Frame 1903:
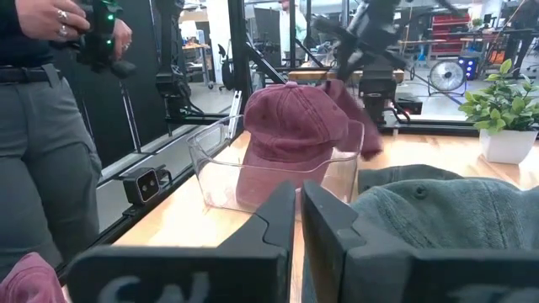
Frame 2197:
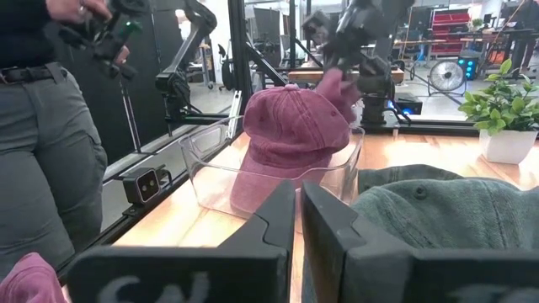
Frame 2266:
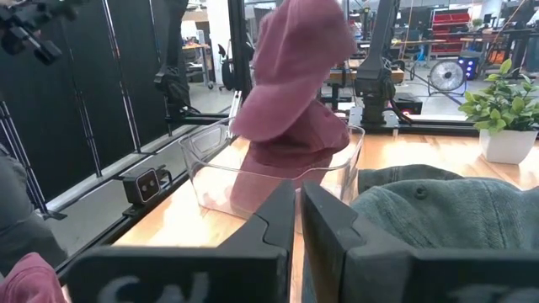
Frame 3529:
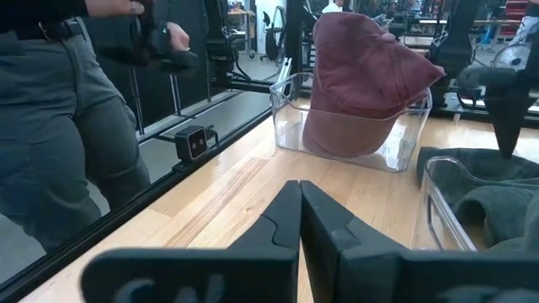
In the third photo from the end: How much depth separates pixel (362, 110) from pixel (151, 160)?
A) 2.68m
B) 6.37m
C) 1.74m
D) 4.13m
C
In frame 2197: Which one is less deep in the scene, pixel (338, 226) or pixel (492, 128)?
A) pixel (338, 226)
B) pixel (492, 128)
A
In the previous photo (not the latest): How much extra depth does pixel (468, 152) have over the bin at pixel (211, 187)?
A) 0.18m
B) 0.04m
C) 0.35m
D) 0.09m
A
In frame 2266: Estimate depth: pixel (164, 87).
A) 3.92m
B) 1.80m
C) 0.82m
C
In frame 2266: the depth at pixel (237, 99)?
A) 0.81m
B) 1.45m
A
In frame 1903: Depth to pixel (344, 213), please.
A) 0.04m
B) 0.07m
B
